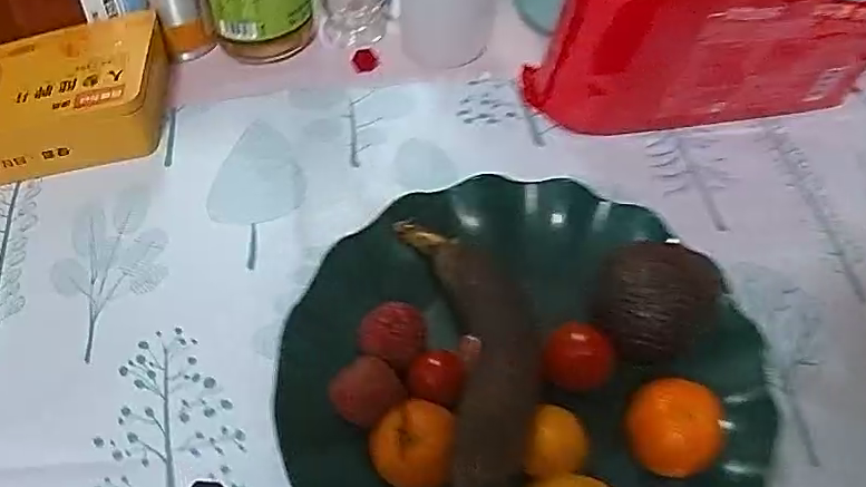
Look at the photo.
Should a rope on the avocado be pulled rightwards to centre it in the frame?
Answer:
No.
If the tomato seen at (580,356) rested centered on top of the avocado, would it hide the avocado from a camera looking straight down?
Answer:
No.
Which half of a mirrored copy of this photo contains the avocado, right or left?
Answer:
Left.
